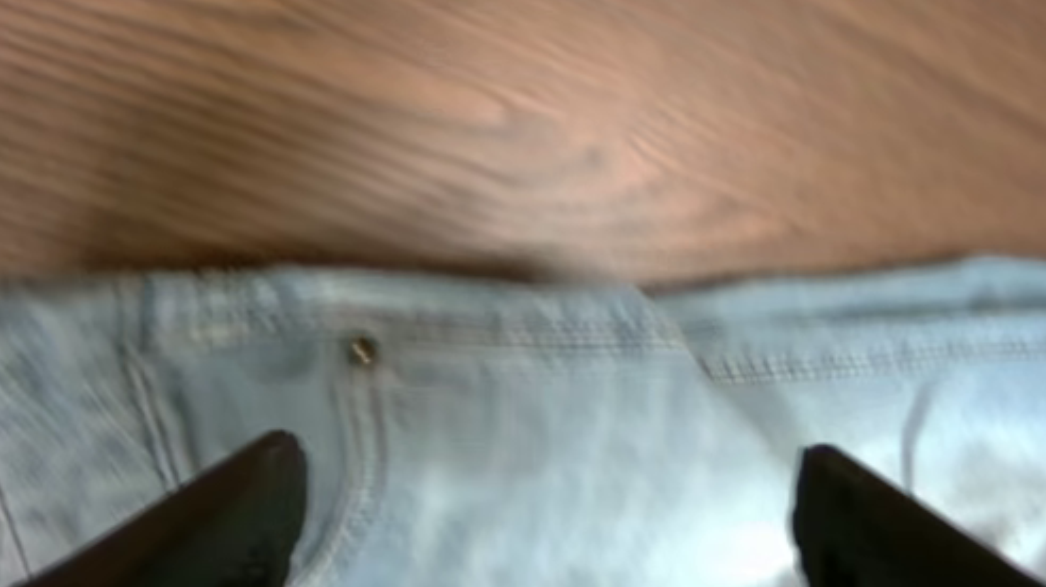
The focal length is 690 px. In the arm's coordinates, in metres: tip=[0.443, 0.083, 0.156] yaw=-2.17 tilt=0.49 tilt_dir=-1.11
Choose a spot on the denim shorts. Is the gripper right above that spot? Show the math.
Denim shorts: at (555, 432)
Going straight down, the gripper lands at: (441, 303)
Gap right in the picture ≈ 0.042 m
Gap up in the picture ≈ -0.049 m
Picture right, in the arm's axes = (cos(yaw), sin(yaw)) = (cos(-2.17), sin(-2.17)) = (-0.564, -0.826)
Picture up, in the arm's axes = (-sin(yaw), cos(yaw)) = (0.826, -0.564)
Move = gap right × picture right + gap up × picture up = 0.042 × (-0.564, -0.826) + (-0.049) × (0.826, -0.564) = (-0.064, -0.007) m
Target = tip + move = (0.443, 0.083) + (-0.064, -0.007) = (0.379, 0.076) m
Distance to move = √((-0.064)² + (-0.007)²) = 0.064 m
Lined up (within 0.02 m)? 0.064 ≥ 0.02, so no
